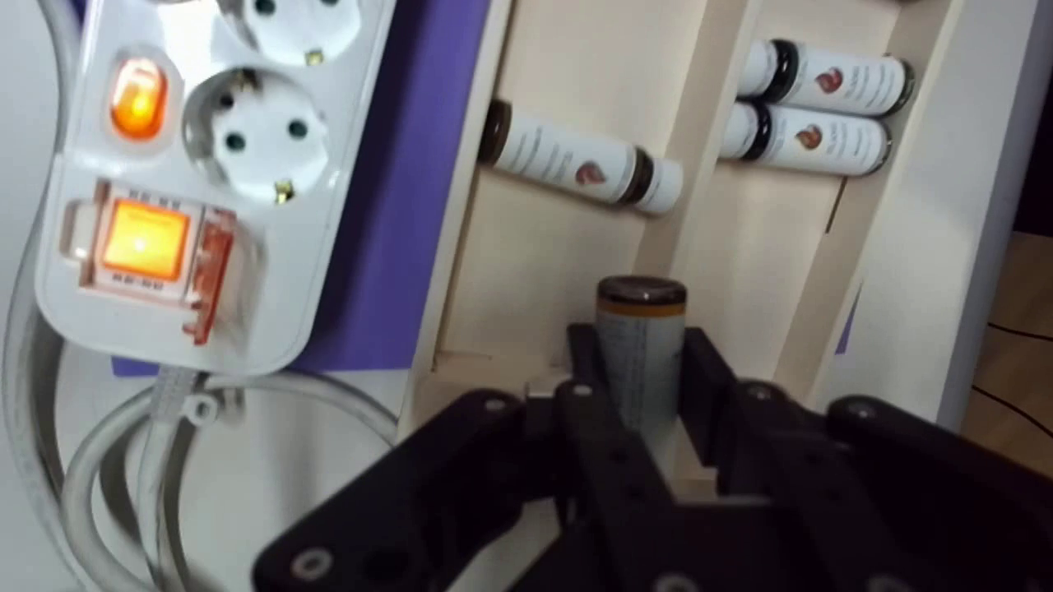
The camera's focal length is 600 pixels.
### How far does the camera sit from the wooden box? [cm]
27.7

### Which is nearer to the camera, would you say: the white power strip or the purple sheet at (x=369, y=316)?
white power strip

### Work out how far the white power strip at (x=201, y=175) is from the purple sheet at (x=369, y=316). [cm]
8.3

